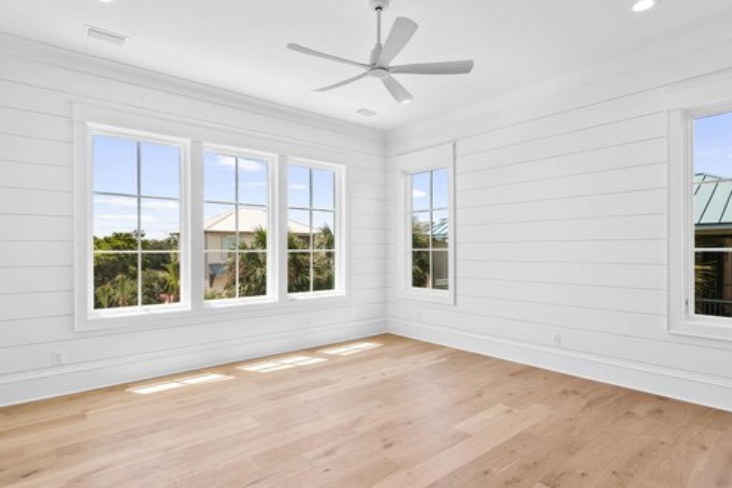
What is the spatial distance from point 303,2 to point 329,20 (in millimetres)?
255

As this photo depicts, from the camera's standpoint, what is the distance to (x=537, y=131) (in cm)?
427

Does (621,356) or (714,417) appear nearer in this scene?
(714,417)

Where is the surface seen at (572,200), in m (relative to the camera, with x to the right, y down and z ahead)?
(1.94, -0.40, 3.99)

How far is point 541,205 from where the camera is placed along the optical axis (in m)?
4.24

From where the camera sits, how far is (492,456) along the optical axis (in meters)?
2.46

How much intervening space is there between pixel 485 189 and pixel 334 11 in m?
2.56

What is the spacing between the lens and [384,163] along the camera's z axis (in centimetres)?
599

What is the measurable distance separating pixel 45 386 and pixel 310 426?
7.39 feet

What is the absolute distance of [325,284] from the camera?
216 inches

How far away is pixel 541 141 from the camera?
4242 mm

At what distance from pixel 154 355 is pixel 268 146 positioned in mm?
2426

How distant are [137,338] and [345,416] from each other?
2.15 metres

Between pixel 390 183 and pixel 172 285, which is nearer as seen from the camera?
pixel 172 285

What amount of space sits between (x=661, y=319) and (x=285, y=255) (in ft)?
12.1

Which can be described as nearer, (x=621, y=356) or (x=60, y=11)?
(x=60, y=11)

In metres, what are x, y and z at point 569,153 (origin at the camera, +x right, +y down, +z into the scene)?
(1.92, -0.85, 4.02)

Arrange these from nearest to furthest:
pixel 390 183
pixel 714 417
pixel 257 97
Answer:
pixel 714 417, pixel 257 97, pixel 390 183

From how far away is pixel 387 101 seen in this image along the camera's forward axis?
186 inches

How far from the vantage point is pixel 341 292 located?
5.53 metres

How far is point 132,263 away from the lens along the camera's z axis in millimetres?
4059

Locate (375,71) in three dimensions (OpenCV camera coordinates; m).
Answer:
(0.07, -1.19, 3.01)

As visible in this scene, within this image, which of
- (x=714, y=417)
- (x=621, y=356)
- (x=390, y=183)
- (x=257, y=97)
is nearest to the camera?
(x=714, y=417)
